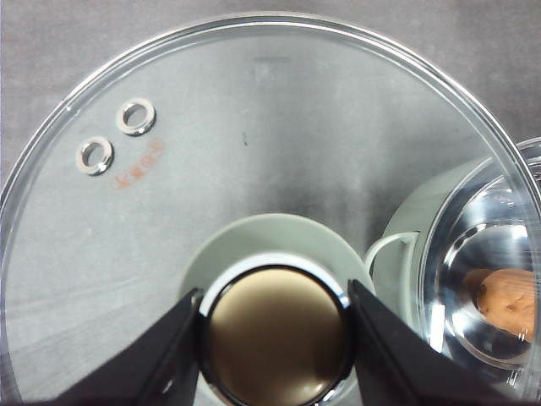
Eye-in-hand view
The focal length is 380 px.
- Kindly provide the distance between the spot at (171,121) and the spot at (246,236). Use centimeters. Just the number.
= 33.8
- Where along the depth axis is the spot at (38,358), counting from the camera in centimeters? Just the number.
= 37.6
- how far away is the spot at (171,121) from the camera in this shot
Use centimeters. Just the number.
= 42.5
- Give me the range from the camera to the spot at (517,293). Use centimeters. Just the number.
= 32.1
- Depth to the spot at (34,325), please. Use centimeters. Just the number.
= 38.9
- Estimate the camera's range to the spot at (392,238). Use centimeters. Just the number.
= 28.8
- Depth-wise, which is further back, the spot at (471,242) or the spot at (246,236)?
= spot at (471,242)
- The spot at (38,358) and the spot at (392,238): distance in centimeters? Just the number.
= 35.5
